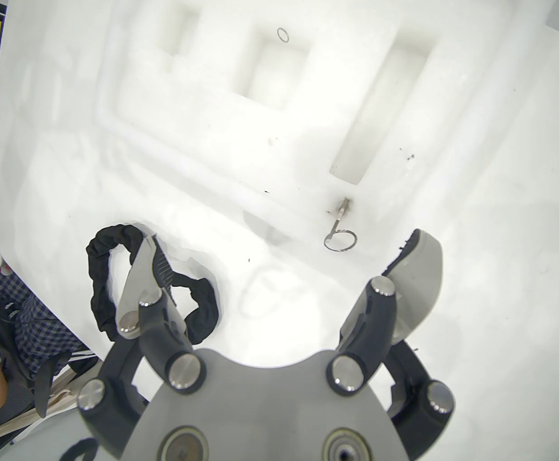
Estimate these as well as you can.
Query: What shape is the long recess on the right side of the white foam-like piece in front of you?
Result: A long rectangle
Query: Figure out whether the point at (324, 289) or the spot at (337, 223) is nearer the camera.
Result: spot at (337, 223)
Query: For the point at (73, 8) and the point at (173, 86), which is farther from the camera?
Result: point at (73, 8)
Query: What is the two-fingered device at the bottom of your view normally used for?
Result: Gripping and picking up objects
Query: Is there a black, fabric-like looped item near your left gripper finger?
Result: Yes, there is.
Query: closer one? the point at (454, 262) / the point at (82, 324)
Result: point at (454, 262)
Query: Depth reading at the point at (491, 237) (cm)? A rough figure will do. Digits only.
Result: 15
